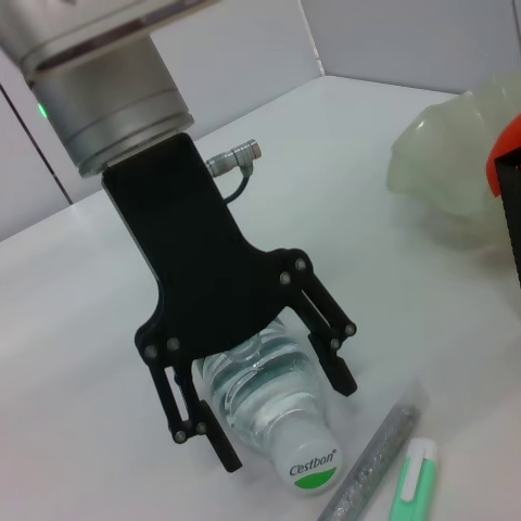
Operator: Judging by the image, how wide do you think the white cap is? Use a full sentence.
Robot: A grasp on the white cap requires a jaw opening of about 31 mm.
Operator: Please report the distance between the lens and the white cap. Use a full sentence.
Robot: The white cap appears at a camera distance of 315 mm.
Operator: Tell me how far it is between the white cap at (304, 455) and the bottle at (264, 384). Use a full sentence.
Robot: The bottle at (264, 384) lies at a distance from the white cap at (304, 455) of about 43 mm.
